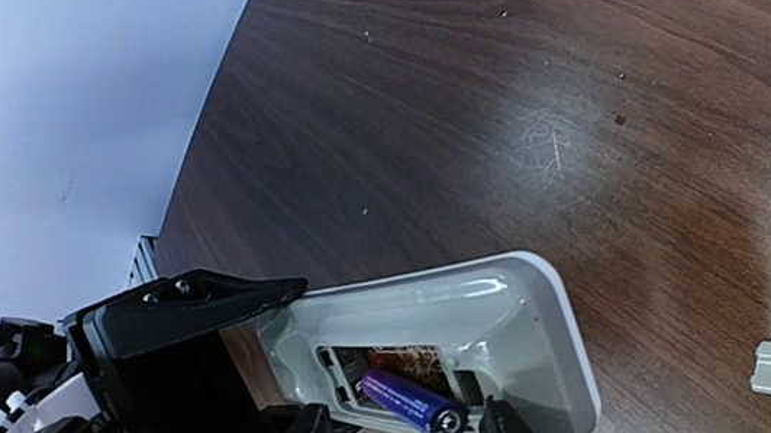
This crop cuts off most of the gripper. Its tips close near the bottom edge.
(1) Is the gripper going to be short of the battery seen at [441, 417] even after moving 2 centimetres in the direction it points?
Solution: no
